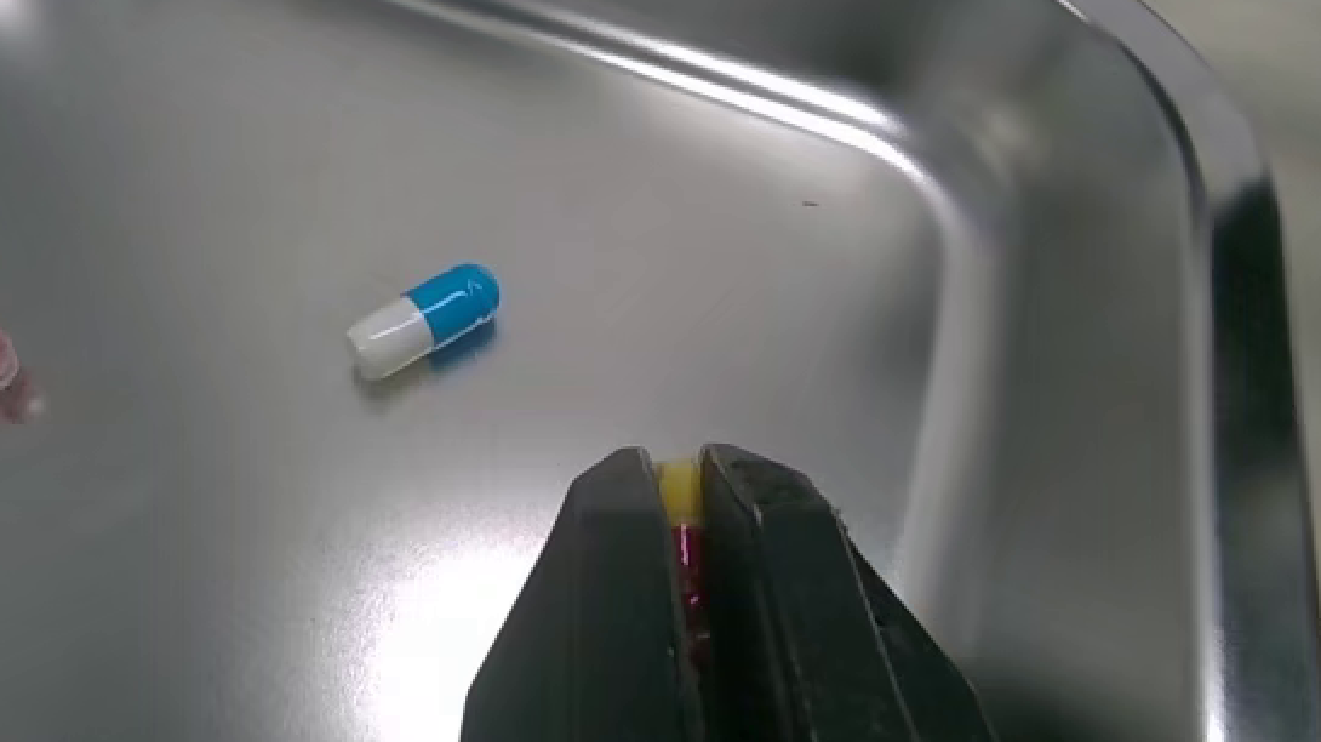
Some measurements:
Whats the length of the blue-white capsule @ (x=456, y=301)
approximately 2 centimetres

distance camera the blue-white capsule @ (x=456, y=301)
approximately 11 centimetres

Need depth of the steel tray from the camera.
approximately 13 centimetres

